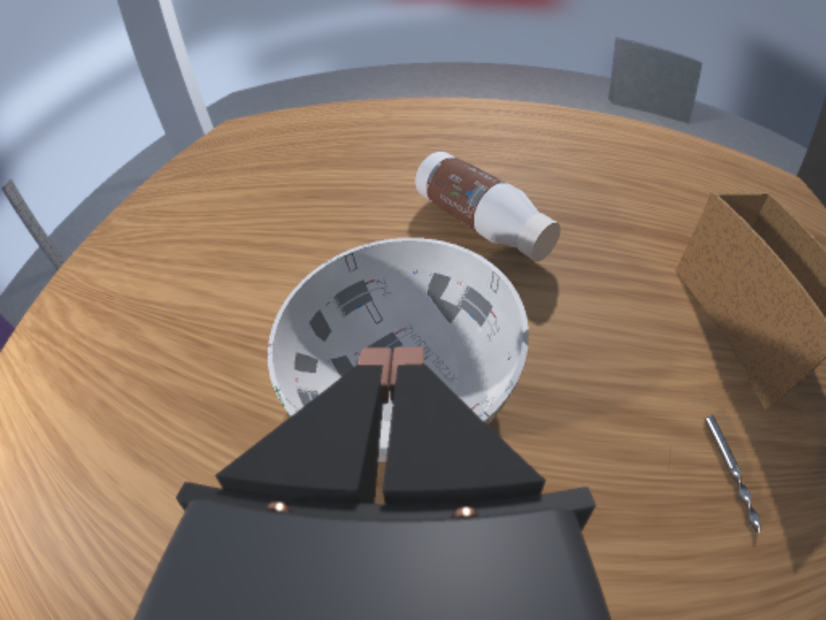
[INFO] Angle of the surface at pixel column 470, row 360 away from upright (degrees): 55
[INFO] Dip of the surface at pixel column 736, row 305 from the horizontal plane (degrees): 90
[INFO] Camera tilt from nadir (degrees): 40
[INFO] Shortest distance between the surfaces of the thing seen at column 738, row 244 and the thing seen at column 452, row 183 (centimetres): 10.2
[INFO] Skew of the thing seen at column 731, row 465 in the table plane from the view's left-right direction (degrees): 78
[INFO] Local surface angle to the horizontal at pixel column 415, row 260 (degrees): 78
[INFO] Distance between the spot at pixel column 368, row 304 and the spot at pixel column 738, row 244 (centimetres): 23.8
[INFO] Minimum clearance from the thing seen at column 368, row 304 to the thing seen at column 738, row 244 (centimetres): 15.7
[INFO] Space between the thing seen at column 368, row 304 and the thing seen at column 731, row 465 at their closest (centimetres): 12.1
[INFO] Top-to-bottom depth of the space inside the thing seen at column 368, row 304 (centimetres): 4.4
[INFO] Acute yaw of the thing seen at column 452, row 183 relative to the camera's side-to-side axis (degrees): 55
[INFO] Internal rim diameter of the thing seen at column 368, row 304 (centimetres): 11.2
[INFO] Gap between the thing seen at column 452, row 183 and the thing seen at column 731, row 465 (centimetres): 14.7
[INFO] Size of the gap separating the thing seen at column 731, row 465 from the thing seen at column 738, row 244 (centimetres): 5.1
